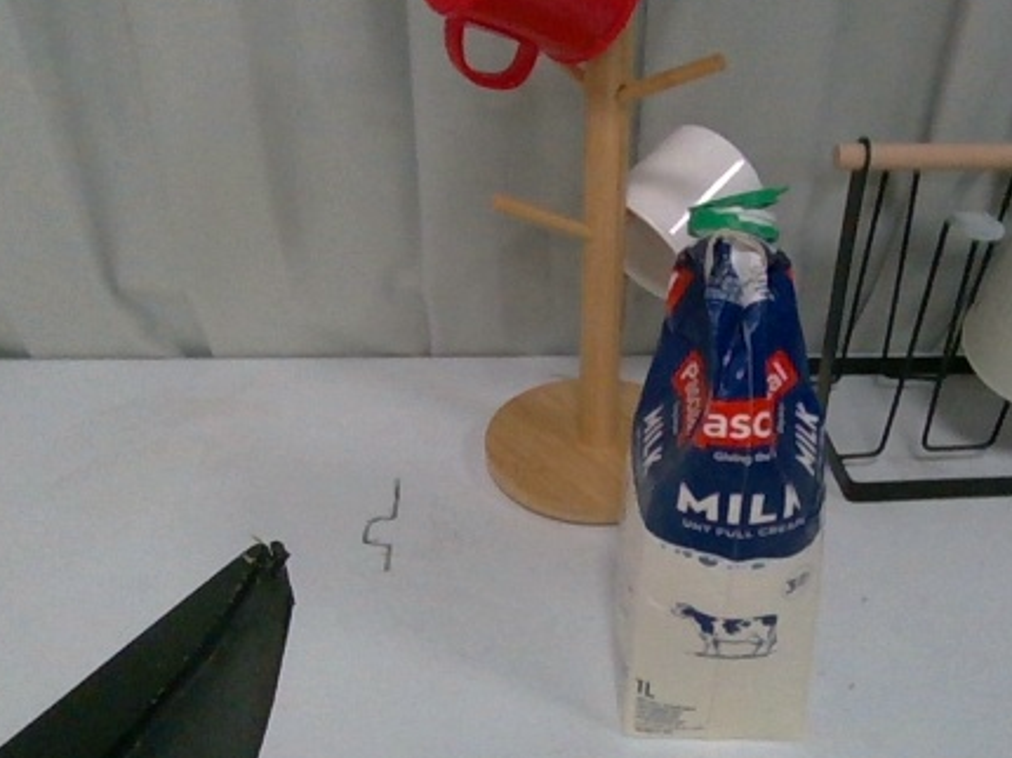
[request] i wonder if the milk near (728, 486) is wider than 1.5 inches
A: No B: Yes
[reply] B: Yes
[request] Let me know the depth of the milk near (728, 486).
A: 28.9 inches B: 11.9 inches C: 18.5 inches
[reply] B: 11.9 inches
